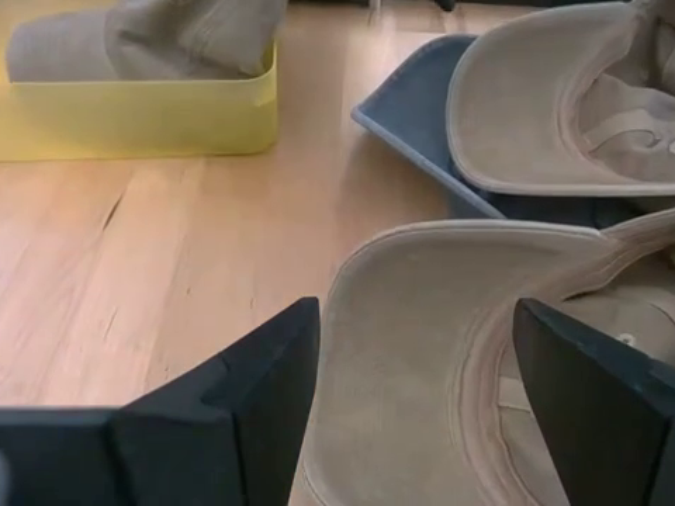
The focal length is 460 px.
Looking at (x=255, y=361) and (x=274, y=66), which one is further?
(x=274, y=66)

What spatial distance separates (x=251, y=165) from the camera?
1.082ft

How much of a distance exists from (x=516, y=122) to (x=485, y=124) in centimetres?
2.2

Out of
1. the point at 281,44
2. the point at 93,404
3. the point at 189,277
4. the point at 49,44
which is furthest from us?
the point at 281,44

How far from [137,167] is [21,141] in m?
0.07

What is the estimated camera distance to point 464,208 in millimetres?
269

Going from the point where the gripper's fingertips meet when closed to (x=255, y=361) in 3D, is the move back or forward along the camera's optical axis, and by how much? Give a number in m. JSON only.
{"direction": "back", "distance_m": 0.034}

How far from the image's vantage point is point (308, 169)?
1.074 feet

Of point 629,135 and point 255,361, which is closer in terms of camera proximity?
point 255,361

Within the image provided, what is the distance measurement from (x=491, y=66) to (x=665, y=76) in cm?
13.3

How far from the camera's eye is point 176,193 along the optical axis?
1.033ft

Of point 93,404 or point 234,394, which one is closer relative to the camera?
point 234,394

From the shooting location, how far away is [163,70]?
313mm

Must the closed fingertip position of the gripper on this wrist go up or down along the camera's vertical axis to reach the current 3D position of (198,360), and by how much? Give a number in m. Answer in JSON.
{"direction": "down", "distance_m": 0.039}

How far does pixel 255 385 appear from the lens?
67 millimetres

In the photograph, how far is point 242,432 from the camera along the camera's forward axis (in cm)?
6.3

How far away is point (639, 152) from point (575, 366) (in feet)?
0.87

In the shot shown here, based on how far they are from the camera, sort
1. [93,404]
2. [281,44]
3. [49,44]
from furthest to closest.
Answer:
[281,44] > [49,44] > [93,404]

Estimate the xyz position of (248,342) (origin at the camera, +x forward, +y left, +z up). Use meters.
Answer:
(0.082, 0.016, -0.016)

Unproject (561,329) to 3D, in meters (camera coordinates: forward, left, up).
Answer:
(0.084, -0.043, -0.015)

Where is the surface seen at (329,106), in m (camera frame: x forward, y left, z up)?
(0.367, 0.006, 0.118)

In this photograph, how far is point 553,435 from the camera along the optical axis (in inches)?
3.32

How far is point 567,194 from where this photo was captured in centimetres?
23.5

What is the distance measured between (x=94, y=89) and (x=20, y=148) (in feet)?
0.26

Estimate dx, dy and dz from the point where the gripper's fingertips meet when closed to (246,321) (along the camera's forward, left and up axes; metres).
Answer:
(0.152, 0.069, -0.020)

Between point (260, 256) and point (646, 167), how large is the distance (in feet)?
0.81

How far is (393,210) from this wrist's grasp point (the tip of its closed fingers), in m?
0.20
